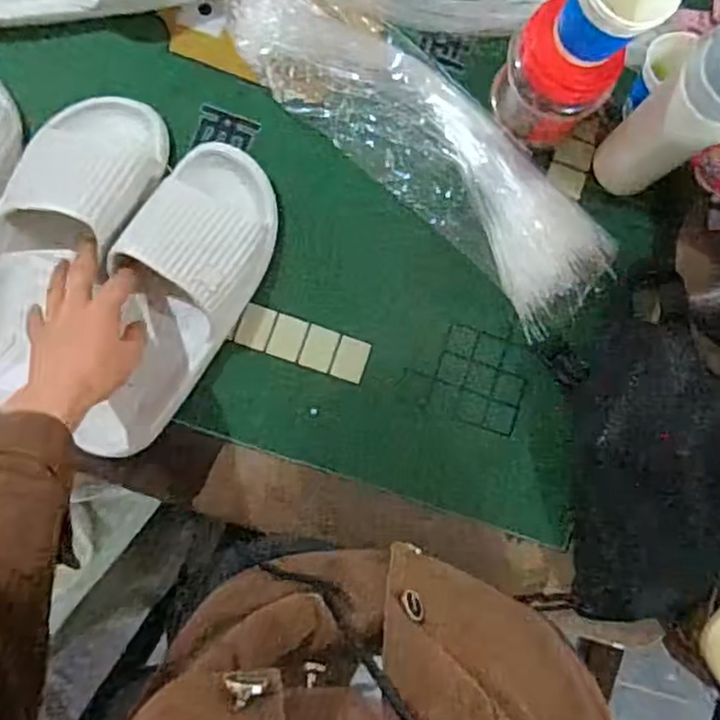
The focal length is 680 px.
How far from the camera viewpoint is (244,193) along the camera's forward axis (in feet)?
2.04

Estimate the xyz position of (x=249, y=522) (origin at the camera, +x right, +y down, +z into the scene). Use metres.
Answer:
(-0.097, 0.146, 0.637)

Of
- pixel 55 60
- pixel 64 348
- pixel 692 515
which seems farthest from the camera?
pixel 55 60

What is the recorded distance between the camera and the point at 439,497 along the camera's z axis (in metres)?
0.65

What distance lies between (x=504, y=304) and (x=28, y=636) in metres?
0.45

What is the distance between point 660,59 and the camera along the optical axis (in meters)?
0.58

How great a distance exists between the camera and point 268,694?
26.0 centimetres

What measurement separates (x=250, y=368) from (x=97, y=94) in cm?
31.3

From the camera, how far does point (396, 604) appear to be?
14.78 inches

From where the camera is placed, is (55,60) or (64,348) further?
(55,60)

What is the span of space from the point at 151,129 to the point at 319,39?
0.588 feet

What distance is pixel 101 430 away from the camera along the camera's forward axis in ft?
1.99

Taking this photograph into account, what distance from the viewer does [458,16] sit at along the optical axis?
0.66 meters

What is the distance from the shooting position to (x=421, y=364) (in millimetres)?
648

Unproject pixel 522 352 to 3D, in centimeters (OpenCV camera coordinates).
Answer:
(16.0, -0.8, 64.4)

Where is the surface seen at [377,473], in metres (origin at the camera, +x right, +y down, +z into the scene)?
(0.020, 0.106, 0.651)

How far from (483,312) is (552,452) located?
0.493 ft

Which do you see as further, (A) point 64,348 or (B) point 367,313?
(B) point 367,313

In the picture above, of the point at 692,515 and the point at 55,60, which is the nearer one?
the point at 692,515

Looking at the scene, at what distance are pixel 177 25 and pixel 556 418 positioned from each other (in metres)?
0.53

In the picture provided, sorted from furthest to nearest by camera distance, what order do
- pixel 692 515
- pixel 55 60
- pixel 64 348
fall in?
1. pixel 55 60
2. pixel 692 515
3. pixel 64 348

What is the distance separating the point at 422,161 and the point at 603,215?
0.645 feet

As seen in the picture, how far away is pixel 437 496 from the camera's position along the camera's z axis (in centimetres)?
65.1
